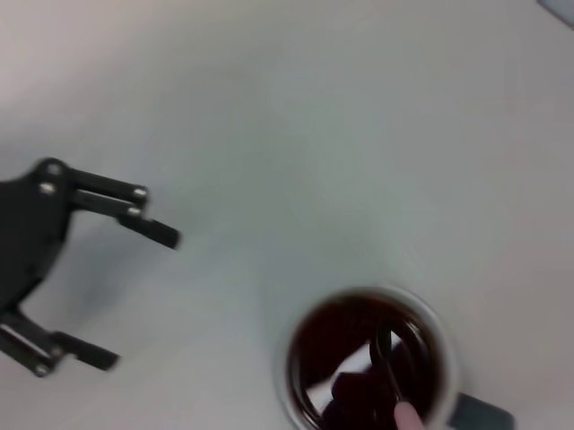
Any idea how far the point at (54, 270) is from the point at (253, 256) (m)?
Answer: 0.134 m
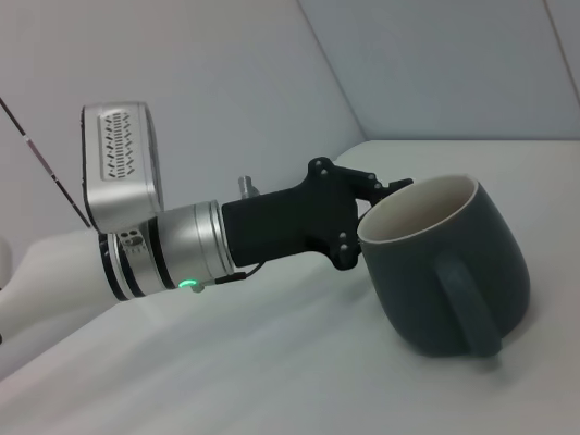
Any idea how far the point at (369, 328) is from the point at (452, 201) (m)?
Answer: 0.114 m
